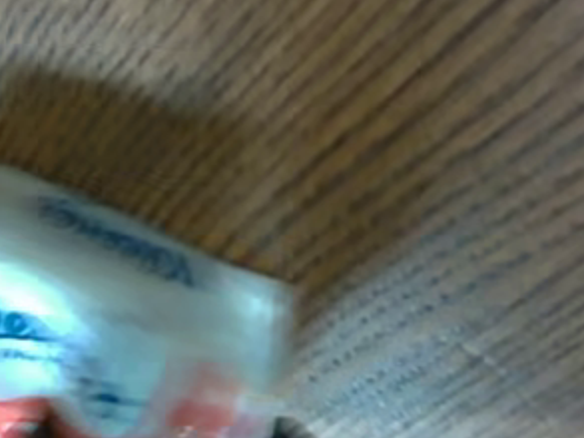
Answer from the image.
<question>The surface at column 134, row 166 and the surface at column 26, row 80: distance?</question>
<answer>1.8 cm</answer>
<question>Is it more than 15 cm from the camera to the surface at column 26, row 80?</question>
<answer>No</answer>
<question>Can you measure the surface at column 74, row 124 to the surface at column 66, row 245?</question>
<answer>1.7 cm</answer>
